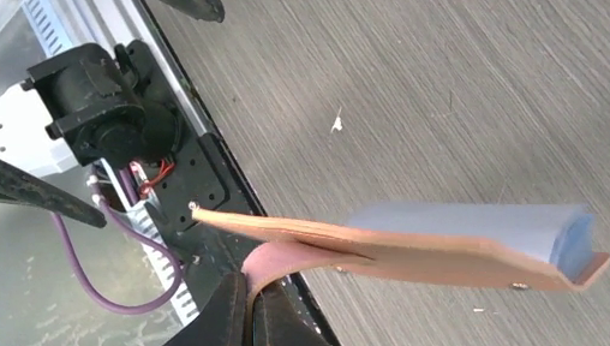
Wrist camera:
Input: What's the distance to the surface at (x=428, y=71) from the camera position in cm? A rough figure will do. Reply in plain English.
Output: It's 43 cm away.
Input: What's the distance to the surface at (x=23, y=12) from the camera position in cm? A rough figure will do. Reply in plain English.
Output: It's 61 cm away.
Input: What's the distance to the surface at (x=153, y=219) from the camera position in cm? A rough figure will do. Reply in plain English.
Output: It's 52 cm away.
